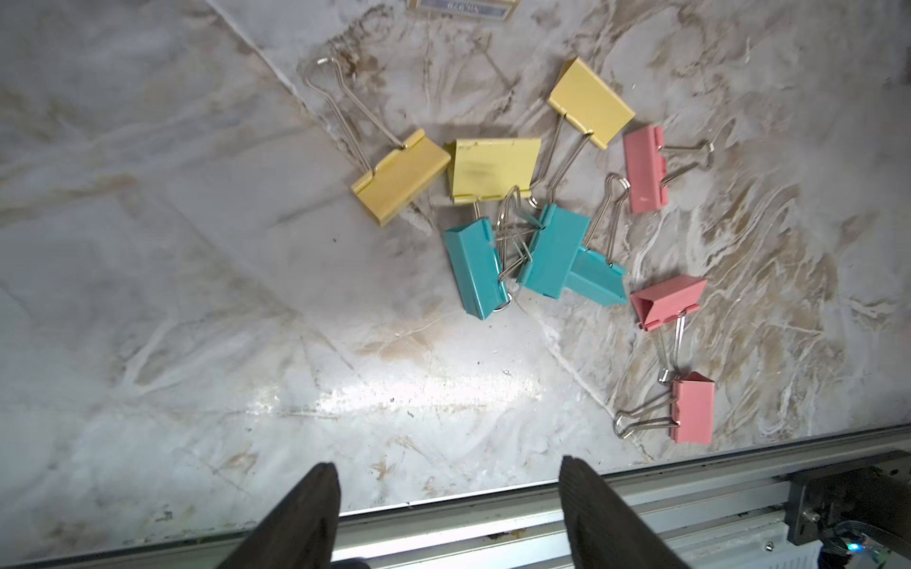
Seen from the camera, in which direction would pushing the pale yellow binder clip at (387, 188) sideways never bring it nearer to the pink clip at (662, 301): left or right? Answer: Left
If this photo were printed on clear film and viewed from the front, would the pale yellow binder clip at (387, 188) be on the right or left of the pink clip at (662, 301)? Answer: Left
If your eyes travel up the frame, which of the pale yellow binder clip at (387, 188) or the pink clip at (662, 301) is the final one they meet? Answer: The pale yellow binder clip
